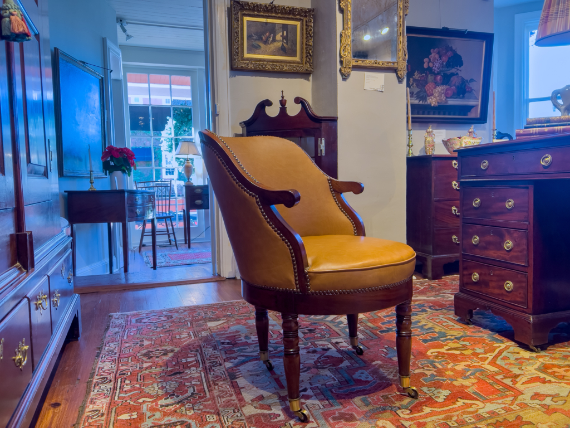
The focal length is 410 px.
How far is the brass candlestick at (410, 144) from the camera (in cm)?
371.7
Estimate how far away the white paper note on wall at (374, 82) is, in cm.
341.6
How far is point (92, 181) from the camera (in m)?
3.853
